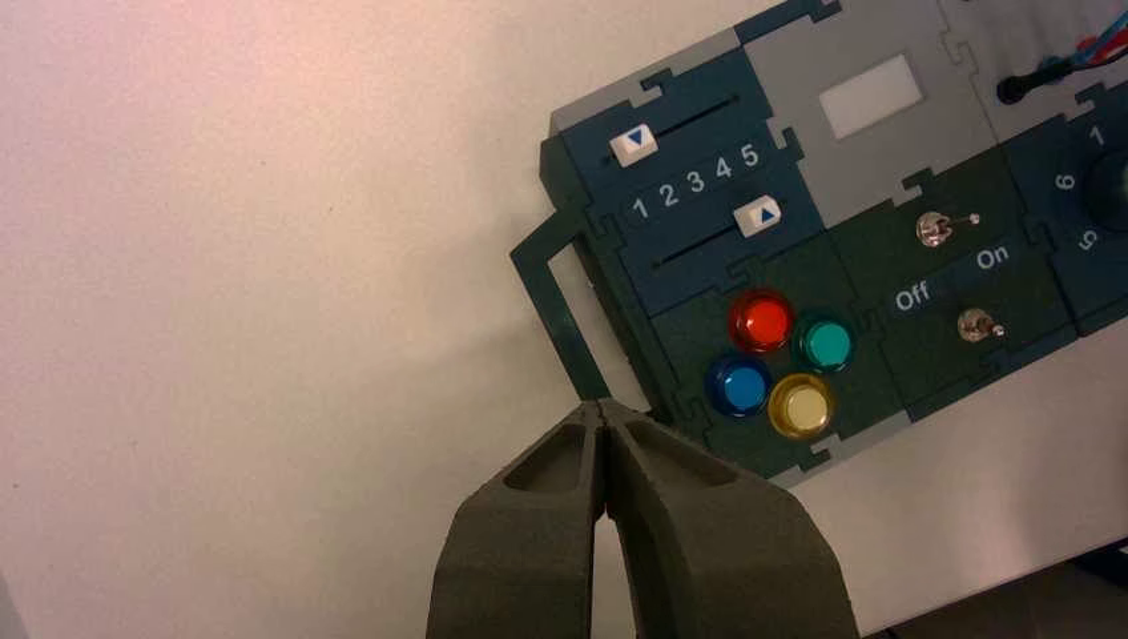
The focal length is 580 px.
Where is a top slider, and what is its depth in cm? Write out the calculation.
Location: (635, 145)
Edges: (614, 155), (652, 136)
Size in the image = √((652 − 614)² + (155 − 136)²) = 42 px
True size ≈ 1.9 cm
Distance = focal length × true size / size in the image = 580 × 1.9 / 42 = 26.2 cm
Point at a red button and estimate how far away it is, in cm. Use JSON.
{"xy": [764, 321], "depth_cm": 27.4}
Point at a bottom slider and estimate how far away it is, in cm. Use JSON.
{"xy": [757, 217], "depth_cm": 26.7}
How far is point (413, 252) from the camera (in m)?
0.36
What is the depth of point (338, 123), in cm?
35.2
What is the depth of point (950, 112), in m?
0.28
